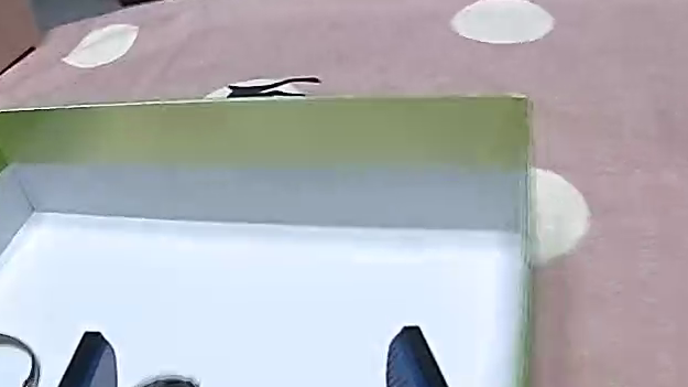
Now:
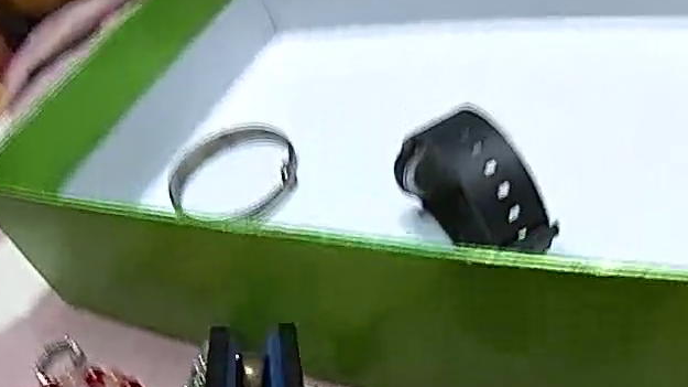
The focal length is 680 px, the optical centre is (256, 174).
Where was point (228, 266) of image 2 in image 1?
out of view
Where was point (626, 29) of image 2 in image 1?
[370, 244]
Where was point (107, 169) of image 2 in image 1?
out of view
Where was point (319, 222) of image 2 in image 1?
out of view
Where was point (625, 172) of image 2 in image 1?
out of view
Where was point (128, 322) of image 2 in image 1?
out of view
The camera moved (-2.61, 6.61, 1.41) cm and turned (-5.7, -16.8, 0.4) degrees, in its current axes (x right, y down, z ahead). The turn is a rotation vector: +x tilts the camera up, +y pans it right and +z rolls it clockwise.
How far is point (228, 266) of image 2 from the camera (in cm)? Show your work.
In image 1: out of view, so can't triangulate
Depth by eye ≈ 17.6 cm
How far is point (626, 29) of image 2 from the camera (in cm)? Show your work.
In image 1: (370, 244)
Lens distortion: too large to triangulate
Depth by eye ≈ 26.4 cm
